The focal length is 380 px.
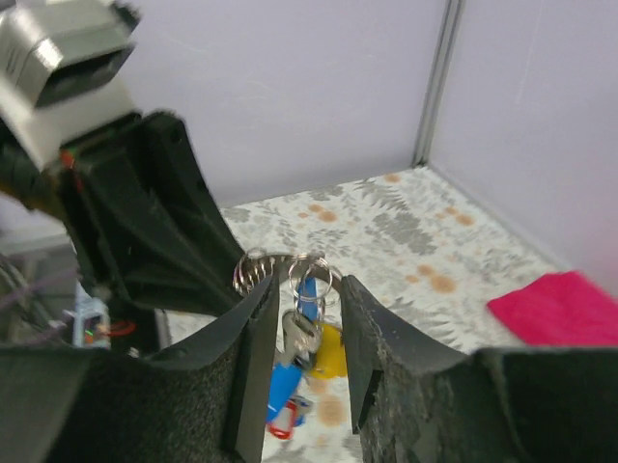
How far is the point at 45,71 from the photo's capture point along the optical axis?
141mm

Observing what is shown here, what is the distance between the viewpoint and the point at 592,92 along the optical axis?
619 millimetres

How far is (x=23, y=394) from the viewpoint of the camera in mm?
32

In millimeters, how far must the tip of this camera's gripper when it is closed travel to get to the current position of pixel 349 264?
568

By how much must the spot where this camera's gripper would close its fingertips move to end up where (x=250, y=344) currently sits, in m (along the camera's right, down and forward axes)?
(-0.013, 0.005, -0.067)

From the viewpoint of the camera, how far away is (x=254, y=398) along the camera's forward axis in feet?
0.279

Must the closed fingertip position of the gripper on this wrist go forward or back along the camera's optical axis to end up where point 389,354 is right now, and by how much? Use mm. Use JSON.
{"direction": "back", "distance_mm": 76}

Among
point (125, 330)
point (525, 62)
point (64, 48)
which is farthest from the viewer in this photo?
point (525, 62)

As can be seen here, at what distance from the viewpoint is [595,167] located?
64.3cm

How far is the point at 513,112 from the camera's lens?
76.6cm

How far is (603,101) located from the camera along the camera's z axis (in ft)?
1.993

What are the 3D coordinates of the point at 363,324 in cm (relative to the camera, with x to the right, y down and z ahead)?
(1.3, 2.2, 9.4)

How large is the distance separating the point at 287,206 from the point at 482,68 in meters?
0.519

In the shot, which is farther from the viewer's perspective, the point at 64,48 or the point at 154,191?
the point at 154,191

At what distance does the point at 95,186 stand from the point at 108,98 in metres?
0.052

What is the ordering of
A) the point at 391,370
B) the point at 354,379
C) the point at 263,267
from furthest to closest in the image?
the point at 263,267
the point at 354,379
the point at 391,370

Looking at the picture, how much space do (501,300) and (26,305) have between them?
2.615 feet

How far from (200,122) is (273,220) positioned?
0.252 metres

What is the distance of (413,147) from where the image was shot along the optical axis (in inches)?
41.12

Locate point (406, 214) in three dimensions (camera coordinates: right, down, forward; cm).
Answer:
(20.8, -4.7, 83.9)

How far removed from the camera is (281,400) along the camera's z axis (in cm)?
26.4

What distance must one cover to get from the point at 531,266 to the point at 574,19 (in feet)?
1.415

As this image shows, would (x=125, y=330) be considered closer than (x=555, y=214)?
Yes

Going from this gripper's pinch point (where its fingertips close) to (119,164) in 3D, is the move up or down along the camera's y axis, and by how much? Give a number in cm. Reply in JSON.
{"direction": "up", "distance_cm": 5.3}

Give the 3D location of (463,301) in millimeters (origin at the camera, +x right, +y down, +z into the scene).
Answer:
(262, 113, 650)

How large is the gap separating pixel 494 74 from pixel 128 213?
830 millimetres
